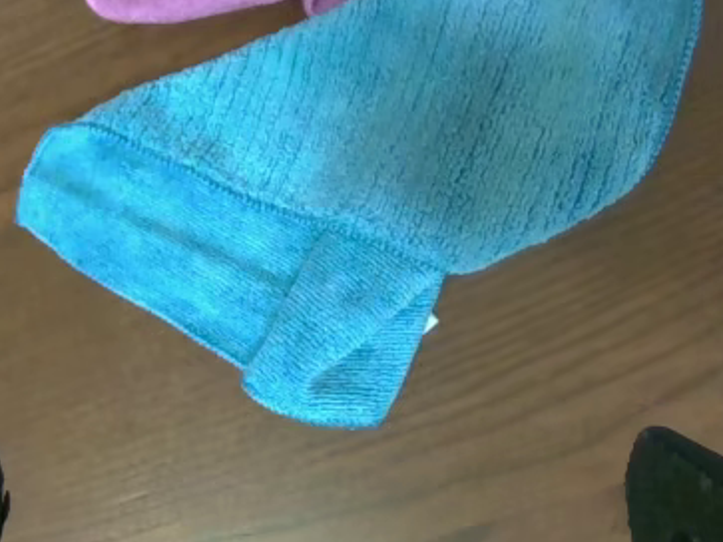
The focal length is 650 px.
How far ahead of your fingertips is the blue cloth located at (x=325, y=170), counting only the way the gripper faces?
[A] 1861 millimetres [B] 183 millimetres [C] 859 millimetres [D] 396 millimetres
[B]

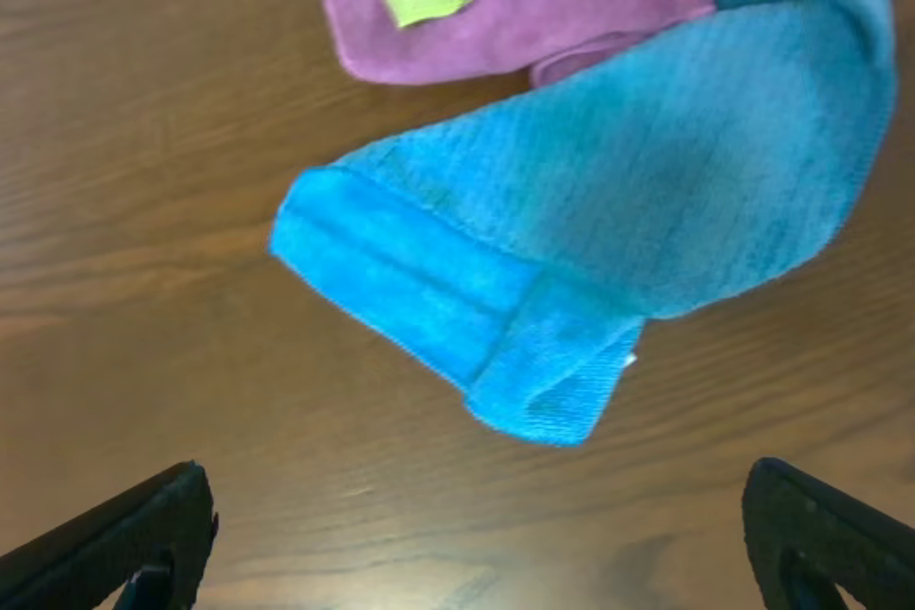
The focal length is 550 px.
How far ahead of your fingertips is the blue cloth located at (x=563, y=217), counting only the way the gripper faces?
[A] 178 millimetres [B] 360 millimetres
[A]

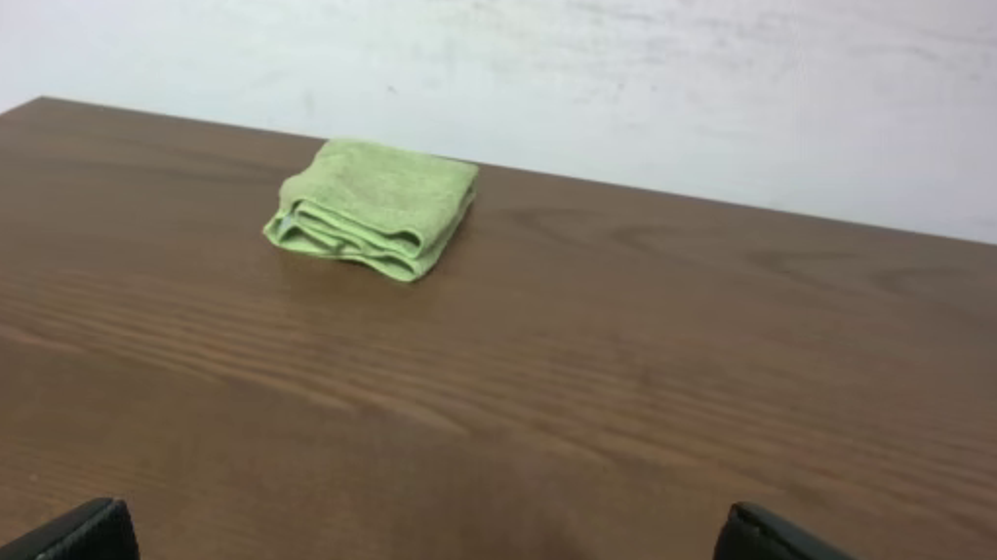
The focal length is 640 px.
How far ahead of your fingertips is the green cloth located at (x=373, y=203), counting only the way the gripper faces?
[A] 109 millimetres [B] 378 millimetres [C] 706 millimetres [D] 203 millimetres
[B]

